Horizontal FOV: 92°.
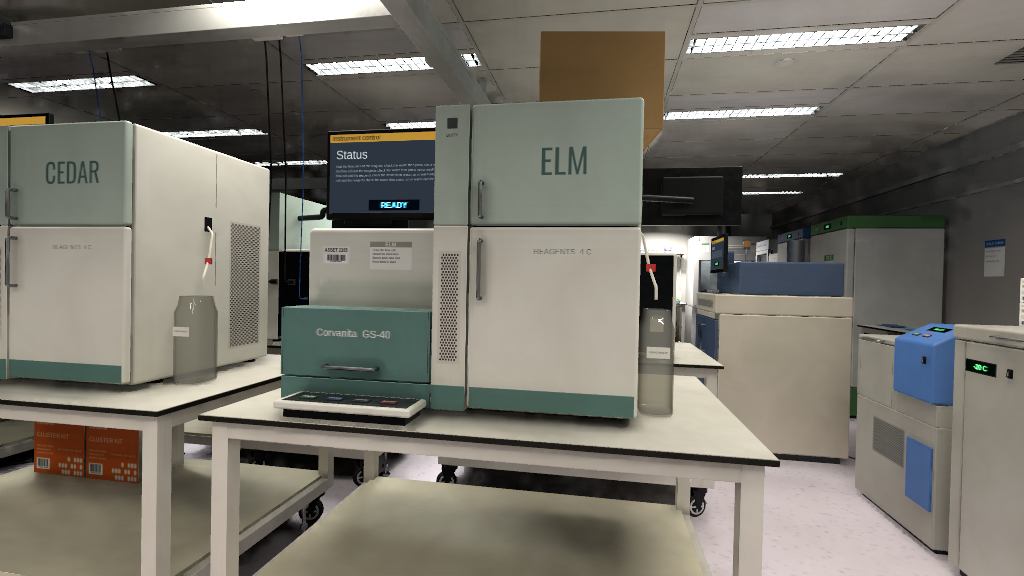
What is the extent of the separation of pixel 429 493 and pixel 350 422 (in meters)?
1.057

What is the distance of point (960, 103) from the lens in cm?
362.4

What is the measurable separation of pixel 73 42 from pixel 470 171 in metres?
2.352

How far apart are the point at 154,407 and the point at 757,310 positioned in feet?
11.425

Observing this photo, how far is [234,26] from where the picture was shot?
2.227 metres

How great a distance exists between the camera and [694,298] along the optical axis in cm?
878.9

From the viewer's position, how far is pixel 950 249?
450.3 cm

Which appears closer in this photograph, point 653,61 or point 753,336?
point 653,61

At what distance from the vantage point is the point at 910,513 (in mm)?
2451

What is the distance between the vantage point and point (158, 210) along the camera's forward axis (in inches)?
71.43

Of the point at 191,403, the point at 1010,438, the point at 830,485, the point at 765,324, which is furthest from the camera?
the point at 765,324

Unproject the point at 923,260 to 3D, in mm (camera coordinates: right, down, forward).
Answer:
(3780, -253, 4551)

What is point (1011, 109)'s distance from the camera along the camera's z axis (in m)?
3.722

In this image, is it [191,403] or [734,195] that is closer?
[191,403]

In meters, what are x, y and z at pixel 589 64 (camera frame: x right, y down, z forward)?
(0.262, -0.757, 1.677)

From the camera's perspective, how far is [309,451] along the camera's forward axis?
2.969 meters

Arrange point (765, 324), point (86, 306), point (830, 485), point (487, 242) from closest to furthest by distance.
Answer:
point (487, 242), point (86, 306), point (830, 485), point (765, 324)

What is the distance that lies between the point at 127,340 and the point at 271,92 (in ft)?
8.558

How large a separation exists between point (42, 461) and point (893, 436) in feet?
14.184

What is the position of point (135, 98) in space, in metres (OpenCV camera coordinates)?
(-2.942, -1.481, 3.871)

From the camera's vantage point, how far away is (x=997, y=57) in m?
2.900

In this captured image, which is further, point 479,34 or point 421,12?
point 479,34

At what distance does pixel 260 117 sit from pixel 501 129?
12.066 feet
